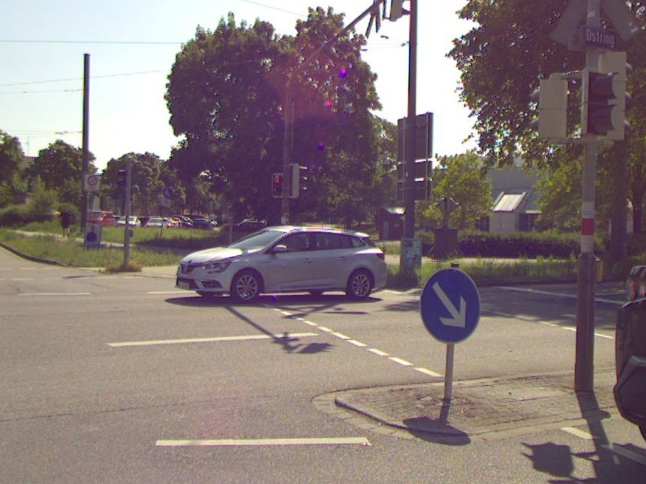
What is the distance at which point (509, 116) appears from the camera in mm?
29448

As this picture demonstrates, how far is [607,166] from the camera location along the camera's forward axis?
116 feet

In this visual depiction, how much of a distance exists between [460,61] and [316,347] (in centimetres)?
2045

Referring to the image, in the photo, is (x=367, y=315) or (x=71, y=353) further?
(x=367, y=315)

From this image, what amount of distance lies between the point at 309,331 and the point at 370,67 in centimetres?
3780

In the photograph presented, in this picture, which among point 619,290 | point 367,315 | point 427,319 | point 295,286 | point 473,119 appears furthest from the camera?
point 473,119

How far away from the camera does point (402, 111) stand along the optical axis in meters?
24.5

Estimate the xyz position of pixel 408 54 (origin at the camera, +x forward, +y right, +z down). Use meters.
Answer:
(24.37, 2.62, -5.55)

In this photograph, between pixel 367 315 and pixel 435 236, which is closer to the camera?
pixel 367 315

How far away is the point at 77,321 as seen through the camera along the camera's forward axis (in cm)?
1049

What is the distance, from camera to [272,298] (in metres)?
14.3

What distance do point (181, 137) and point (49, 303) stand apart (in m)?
30.7

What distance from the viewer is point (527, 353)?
915 centimetres

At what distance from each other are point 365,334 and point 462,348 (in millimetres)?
1494

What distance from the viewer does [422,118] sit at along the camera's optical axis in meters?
24.1

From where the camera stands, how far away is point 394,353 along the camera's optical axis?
29.2 feet

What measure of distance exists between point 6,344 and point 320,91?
4081 cm

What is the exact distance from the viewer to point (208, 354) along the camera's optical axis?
8.14 meters

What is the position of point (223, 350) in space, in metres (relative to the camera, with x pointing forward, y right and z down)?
(8.62, -1.09, 1.13)

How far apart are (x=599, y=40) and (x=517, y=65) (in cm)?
1948

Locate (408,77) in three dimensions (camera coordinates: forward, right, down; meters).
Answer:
(24.24, 2.60, -4.85)

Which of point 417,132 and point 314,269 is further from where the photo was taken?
point 417,132

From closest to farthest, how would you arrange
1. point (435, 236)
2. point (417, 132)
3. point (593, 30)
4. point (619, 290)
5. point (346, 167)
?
point (619, 290) → point (593, 30) → point (417, 132) → point (435, 236) → point (346, 167)
